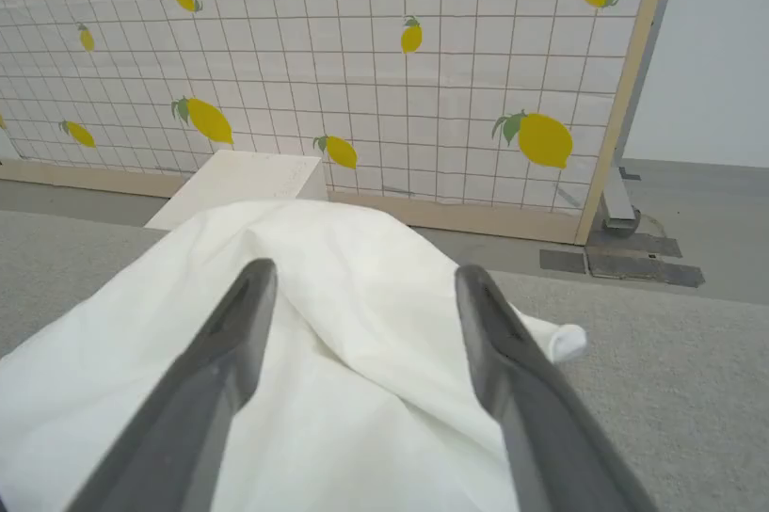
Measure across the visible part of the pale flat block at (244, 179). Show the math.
Actual size ≈ 26.6 cm
Edges: (174, 193), (323, 164)
Apparent size = √((323 - 174)² + (193 - 164)²) = 152 px
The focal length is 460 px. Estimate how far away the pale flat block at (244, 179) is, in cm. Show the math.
Depth = focal length · actual size / apparent size = 460 · 26.6 / 152 = 80.5 cm
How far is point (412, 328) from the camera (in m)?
0.219
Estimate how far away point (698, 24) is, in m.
0.696
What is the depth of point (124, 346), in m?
0.227
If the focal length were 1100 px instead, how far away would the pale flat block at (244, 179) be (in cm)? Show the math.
Depth = focal length · actual size / apparent size = 1100 · 26.6 / 152 = 192.5 cm
